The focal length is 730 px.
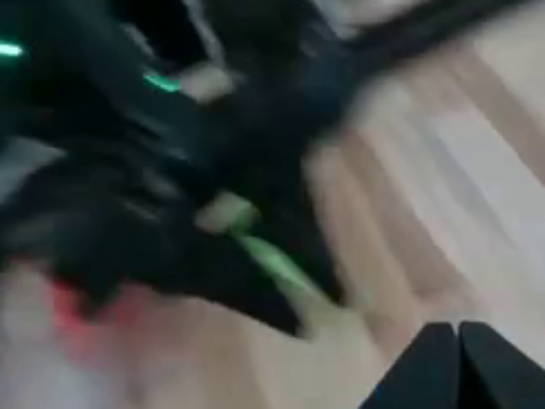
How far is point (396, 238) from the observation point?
583 millimetres

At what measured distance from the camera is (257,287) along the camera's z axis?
1.211ft

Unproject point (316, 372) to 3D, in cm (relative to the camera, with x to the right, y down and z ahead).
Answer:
(3.4, 12.4, 52.8)

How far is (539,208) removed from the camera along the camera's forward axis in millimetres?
539

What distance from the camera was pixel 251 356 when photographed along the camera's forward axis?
0.57 metres

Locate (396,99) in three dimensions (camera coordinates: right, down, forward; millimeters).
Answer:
(126, -104, 711)

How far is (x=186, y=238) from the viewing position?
344mm

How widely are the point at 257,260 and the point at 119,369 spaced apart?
289 mm

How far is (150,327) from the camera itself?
0.64 metres

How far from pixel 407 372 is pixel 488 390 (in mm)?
10

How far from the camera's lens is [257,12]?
663mm

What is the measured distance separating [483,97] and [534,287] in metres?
0.23

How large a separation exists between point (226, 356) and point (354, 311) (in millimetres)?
109

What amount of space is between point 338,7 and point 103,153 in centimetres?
61.0

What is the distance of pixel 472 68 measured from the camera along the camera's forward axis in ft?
2.28

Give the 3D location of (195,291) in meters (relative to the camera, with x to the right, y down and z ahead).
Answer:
(-0.035, 0.043, 0.357)

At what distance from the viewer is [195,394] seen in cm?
56.5
